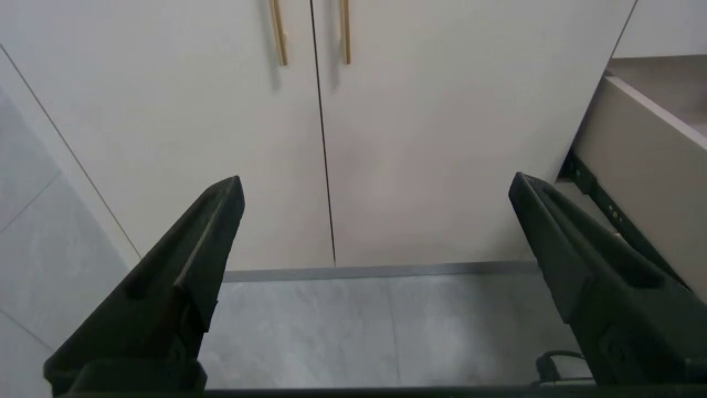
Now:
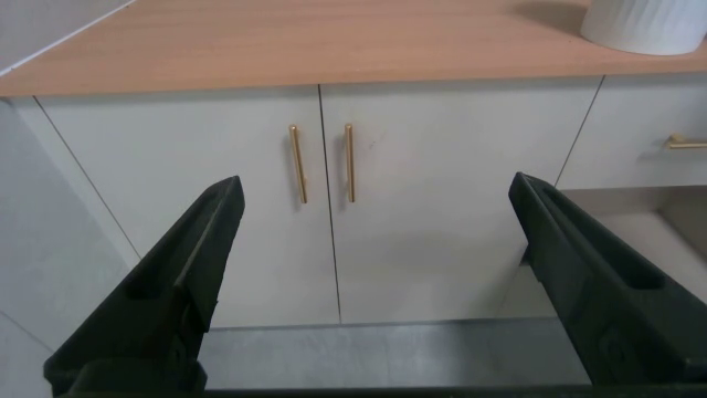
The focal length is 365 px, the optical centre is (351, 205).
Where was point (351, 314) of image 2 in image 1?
[349, 255]
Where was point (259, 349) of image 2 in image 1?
[240, 305]
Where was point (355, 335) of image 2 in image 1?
[353, 289]
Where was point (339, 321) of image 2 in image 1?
[334, 264]
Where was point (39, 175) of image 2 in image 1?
out of view
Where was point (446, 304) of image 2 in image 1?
[462, 241]
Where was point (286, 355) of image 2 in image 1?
[272, 310]
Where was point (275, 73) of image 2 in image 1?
out of view
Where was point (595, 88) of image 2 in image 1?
out of view
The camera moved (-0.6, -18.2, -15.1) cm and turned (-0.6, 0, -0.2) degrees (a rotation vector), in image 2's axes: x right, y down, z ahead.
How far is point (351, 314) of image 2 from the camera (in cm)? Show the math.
Same point in image 1: (349, 255)
Lens distortion: small
Corrected for the turn = (349, 255) rotated by (0.6, 0, 0.2) degrees = (349, 251)
Shift in y = 251 - 314 = -63 px
Pixels from centre = 251 - 205 = 46 px
Depth = (focal length * move down - pixels from centre * move ahead) / shift = (365 * (-18.2) - 46 * (-15.1)) / (-63) = (-6643 - (-694.6)) / (-63) = -5948.4 / (-63) = 94.4 cm
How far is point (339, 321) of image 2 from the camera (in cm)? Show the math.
Same point in image 1: (334, 264)
Lens distortion: small
Corrected for the turn = (334, 264) rotated by (0.6, 0, 0.2) degrees = (334, 260)
Shift in y = 260 - 321 = -61 px
Pixels from centre = 260 - 205 = 55 px
Depth = (focal length * move down - pixels from centre * move ahead) / shift = (365 * (-18.2) - 55 * (-15.1)) / (-61) = (-6643 - (-830.5)) / (-61) = -5812.5 / (-61) = 95.3 cm
